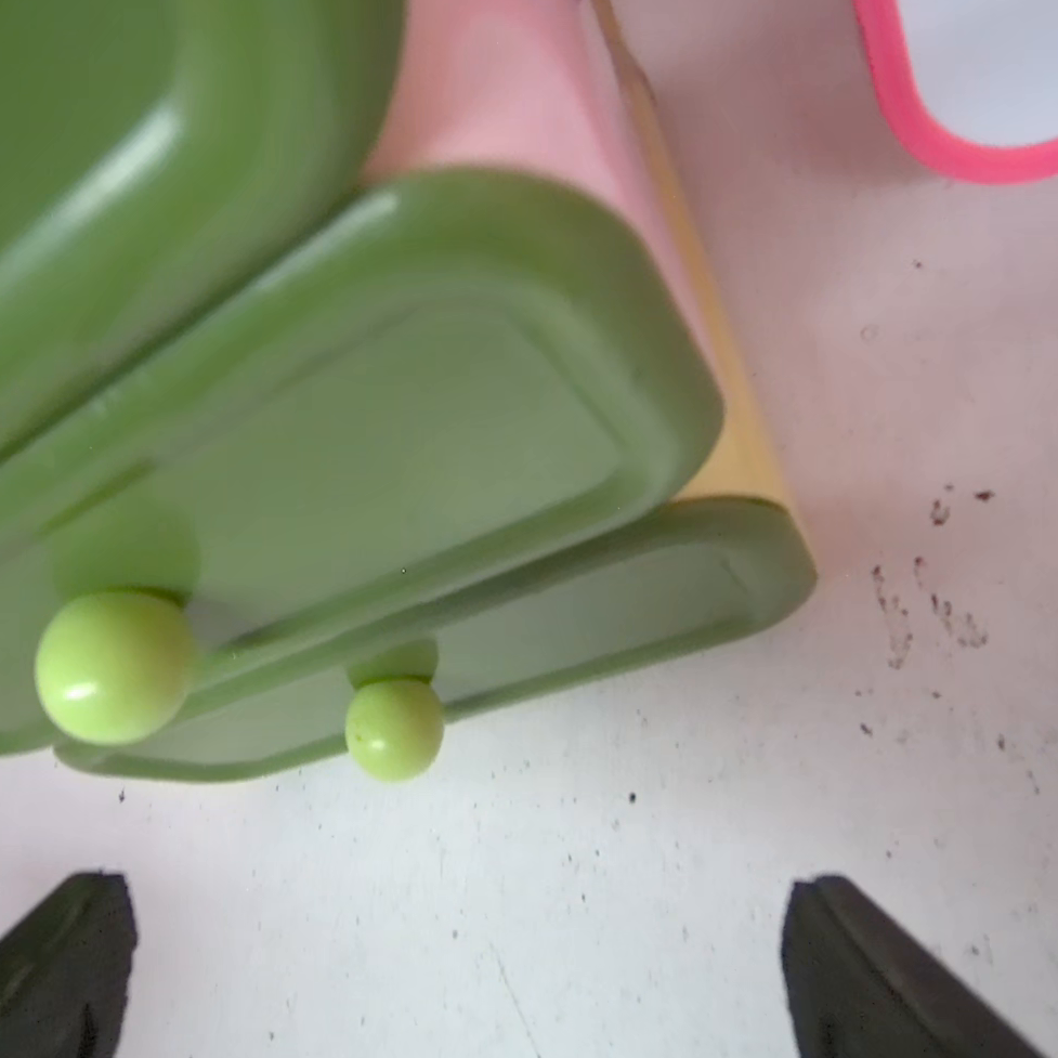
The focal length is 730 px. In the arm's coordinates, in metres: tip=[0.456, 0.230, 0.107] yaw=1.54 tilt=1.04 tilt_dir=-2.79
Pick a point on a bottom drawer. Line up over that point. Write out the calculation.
Bottom drawer: pixel (603, 630)
Where the gripper would land: (692, 909)
Gap right in the image: about -0.003 m
Gap up in the image: about 0.052 m
Image right, in the arm's axes = (cos(yaw), sin(yaw)) = (cos(1.54), sin(1.54)) = (0.031, 1.000)
Image up, in the arm's axes = (-sin(yaw), cos(yaw)) = (-1.000, 0.031)
Move = gap right * image right + gap up * image up = -0.003 * (0.031, 1.000) + 0.052 * (-1.000, 0.031) = (-0.052, -0.001) m
Goal = tip + move = (0.456, 0.230) + (-0.052, -0.001) = (0.404, 0.229) m
Length of the move = sqrt((-0.052)^2 + (-0.001)^2) = 0.052 m
Lined up already (within 0.02 m)? 0.052 >= 0.02, so no
